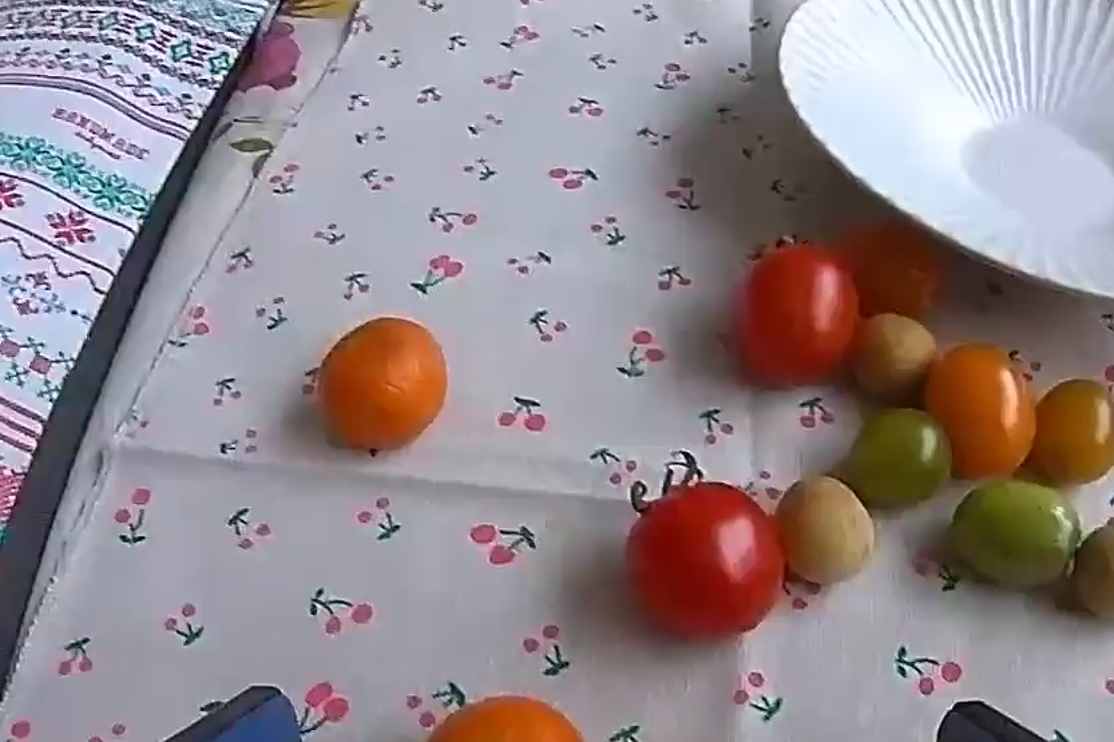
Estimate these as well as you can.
Is the small orange located at (383, 377)'s width under 72 mm?
yes
Would a 70 mm slot accommodate the red tomato located at (702, 552) widthwise?
yes
Need depth of the red tomato located at (702, 552) from the camera. A rough figure will do.
~232 mm
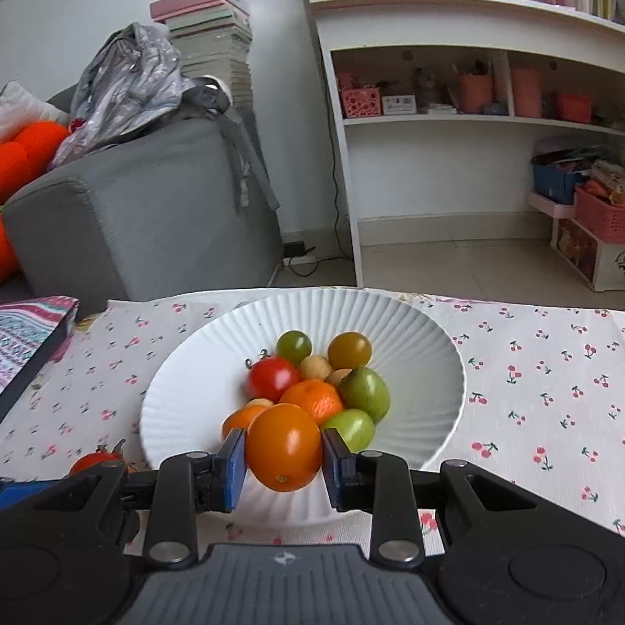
Is the orange tomato located at (285, 439)'s width under 10 mm?
no
Need depth of the orange fruit located at (319, 399) from the camera. A rough figure will do.
~230 mm
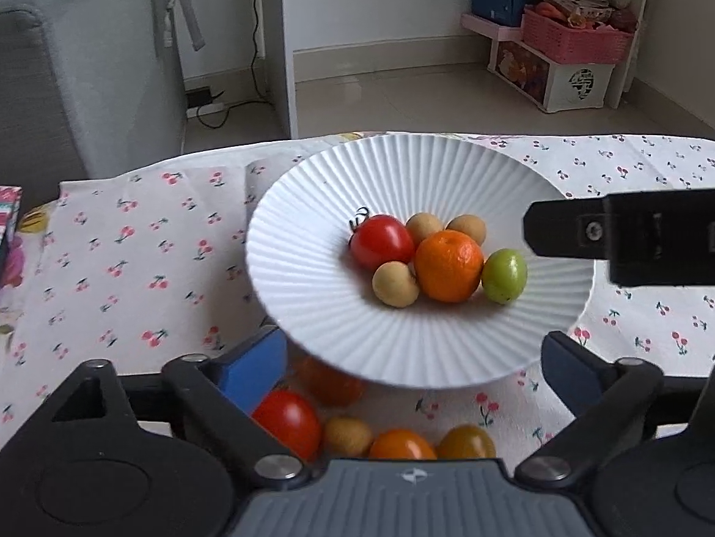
Is the white ribbed ceramic plate located at (306, 279)'s width under 100 mm?
no
Need depth of the cherry-print cloth located at (133, 274) from the camera. A rough figure will do.
~285 mm
